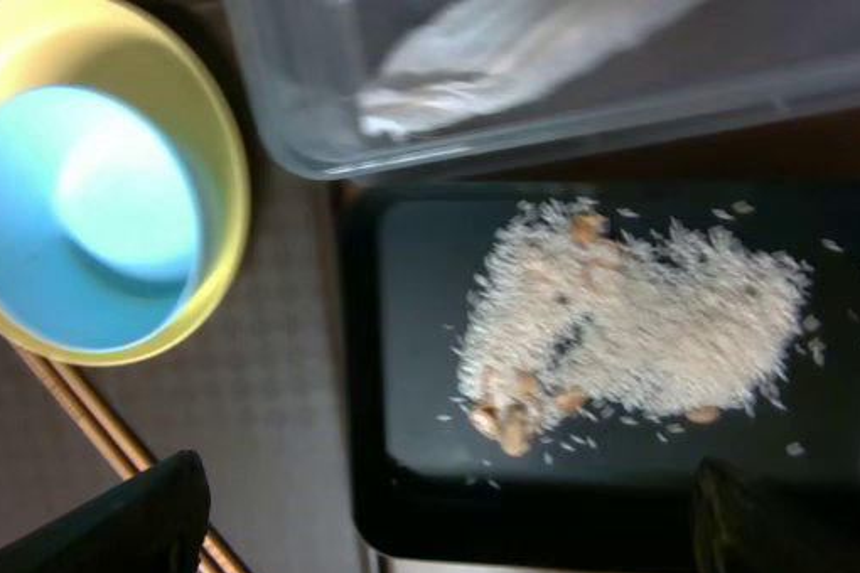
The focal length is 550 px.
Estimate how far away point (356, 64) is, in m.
0.262
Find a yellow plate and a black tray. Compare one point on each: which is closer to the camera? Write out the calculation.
Yellow plate: pixel (26, 44), depth: about 27.1 cm
Black tray: pixel (587, 513), depth: about 29.9 cm
Depths: 27.1 < 29.9
Closer to the camera: yellow plate
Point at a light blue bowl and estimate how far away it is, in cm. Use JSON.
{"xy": [78, 209], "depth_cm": 29.2}
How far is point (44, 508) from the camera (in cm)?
34.2
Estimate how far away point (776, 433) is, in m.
0.278
